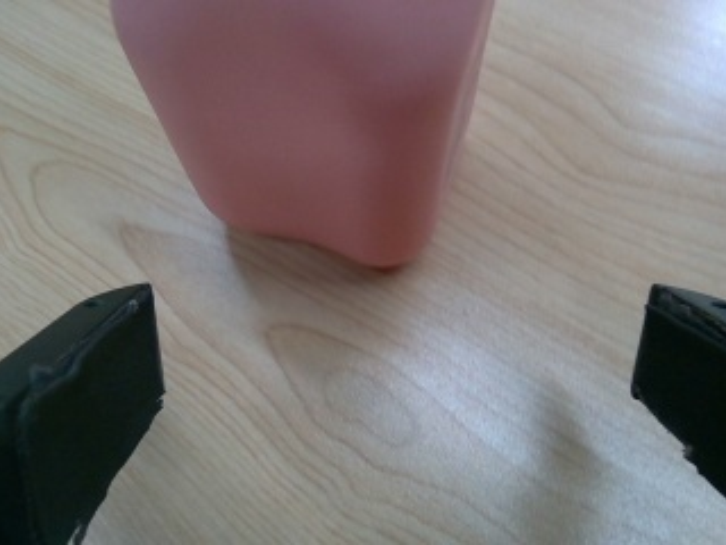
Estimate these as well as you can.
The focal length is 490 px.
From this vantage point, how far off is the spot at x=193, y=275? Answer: approximately 5.4in
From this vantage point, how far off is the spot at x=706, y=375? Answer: approximately 2.9in
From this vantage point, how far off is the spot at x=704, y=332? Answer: approximately 2.9in
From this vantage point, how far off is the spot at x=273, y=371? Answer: approximately 4.8in
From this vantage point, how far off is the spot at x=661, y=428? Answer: approximately 4.5in
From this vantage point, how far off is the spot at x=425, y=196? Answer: approximately 4.2in
